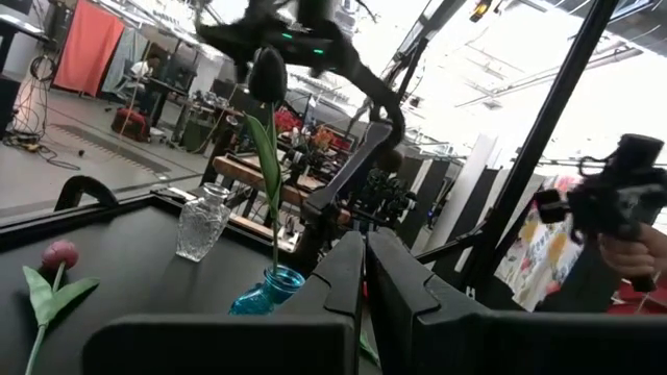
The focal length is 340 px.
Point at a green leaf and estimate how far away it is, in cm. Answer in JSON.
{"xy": [75, 290], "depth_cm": 39.0}
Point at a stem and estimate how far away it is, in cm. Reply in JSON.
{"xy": [43, 327], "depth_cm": 32.3}
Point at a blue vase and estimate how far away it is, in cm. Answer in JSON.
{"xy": [263, 298], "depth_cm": 34.4}
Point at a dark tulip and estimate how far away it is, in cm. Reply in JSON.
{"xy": [274, 78], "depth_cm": 29.4}
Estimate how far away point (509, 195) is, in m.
0.740
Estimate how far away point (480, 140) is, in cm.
476.7
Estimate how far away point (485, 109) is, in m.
4.804
